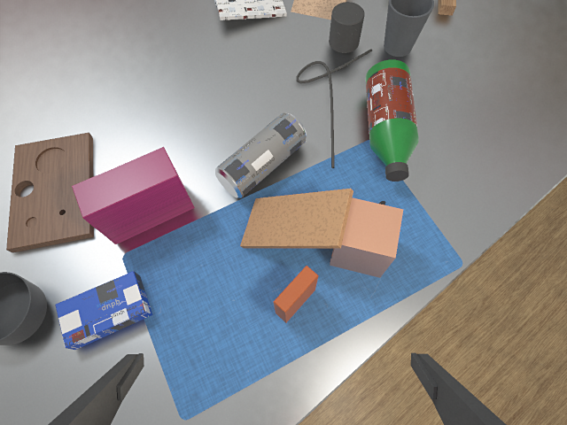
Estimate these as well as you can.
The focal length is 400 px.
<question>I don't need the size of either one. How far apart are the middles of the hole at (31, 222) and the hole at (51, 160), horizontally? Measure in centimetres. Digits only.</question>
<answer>9.8</answer>
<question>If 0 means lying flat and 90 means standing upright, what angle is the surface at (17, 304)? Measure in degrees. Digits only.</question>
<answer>0</answer>
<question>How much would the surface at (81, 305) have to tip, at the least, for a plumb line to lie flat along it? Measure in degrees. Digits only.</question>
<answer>90</answer>
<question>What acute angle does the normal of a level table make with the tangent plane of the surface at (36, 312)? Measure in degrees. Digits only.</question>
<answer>5</answer>
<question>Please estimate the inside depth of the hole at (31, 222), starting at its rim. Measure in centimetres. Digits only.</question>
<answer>0.3</answer>
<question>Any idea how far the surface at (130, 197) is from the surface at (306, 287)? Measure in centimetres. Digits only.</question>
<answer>22.8</answer>
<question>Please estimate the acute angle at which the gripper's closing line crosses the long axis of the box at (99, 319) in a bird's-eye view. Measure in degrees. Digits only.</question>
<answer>25</answer>
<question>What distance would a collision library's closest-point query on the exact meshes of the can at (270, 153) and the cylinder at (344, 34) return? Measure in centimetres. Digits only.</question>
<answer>18.0</answer>
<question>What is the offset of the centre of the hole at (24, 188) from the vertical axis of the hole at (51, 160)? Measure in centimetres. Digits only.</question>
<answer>5.4</answer>
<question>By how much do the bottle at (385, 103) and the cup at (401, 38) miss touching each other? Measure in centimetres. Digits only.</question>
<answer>6.7</answer>
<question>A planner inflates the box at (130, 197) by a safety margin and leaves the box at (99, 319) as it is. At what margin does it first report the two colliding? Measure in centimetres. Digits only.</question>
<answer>5.6</answer>
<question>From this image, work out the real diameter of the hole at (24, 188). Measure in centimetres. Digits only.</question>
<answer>2.6</answer>
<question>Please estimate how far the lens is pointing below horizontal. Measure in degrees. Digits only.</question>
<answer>66</answer>
